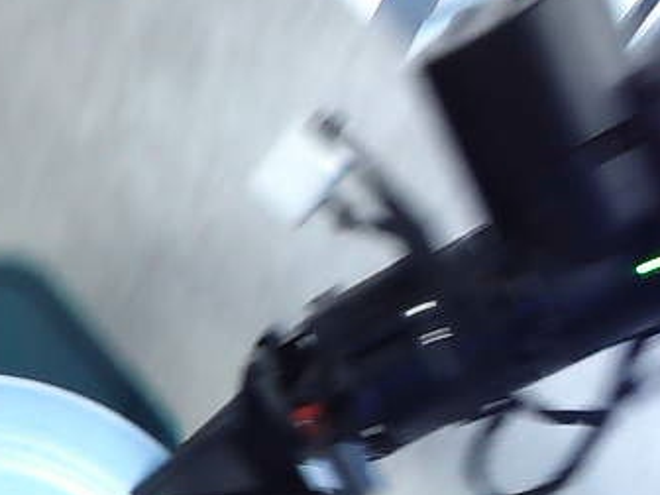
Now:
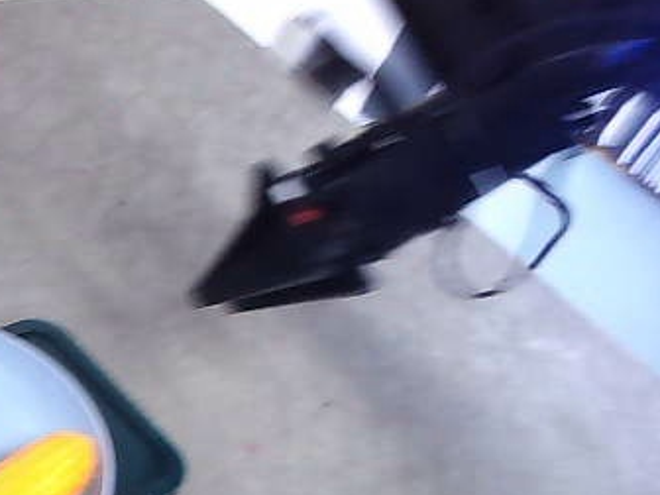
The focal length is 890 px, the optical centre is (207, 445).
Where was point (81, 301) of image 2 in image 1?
[67, 239]
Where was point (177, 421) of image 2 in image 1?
[174, 385]
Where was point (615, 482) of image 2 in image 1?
[647, 462]
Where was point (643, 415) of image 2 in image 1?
out of view
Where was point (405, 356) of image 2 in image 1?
hidden
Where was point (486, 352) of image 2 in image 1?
hidden
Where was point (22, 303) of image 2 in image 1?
out of view
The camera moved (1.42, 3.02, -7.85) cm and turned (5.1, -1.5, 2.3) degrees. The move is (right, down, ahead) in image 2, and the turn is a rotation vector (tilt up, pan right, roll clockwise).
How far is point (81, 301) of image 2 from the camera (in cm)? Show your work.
Same point in image 1: (67, 239)
Lens distortion: small
Without the rotation = (67, 239) rotated by (-5.1, 1.5, -2.3) degrees = (86, 327)
Disparity in y = 327 − 301 = 26 px
Pixels from centre = 327 − 445 = -118 px
Depth = (focal length × move down − pixels from centre × move ahead) / disparity = (890 × 3.02 − (-118) × (-7.85)) / 26 = (2687.8 − 926.3) / 26 = 1761.5 / 26 = 67.8 cm
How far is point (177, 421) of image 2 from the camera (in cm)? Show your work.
Same point in image 1: (174, 385)
Lens distortion: small
Without the rotation = (174, 385) rotated by (-5.1, 1.5, -2.3) degrees = (197, 465)
Disparity in y = 465 − 421 = 44 px
Pixels from centre = 465 − 445 = 20 px
Depth = (focal length × move down − pixels from centre × move ahead) / disparity = (890 × 3.02 − 20 × (-7.85)) / 44 = (2687.8 − (-157)) / 44 = 2844.8 / 44 = 64.7 cm
